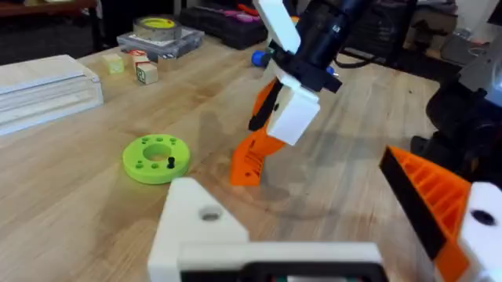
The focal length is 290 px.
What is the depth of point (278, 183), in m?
0.404
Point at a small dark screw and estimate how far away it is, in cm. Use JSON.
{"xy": [171, 157], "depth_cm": 37.4}
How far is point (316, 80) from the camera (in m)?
0.293
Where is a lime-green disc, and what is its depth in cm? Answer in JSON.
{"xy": [155, 156], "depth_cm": 40.8}
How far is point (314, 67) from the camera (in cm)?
28.9
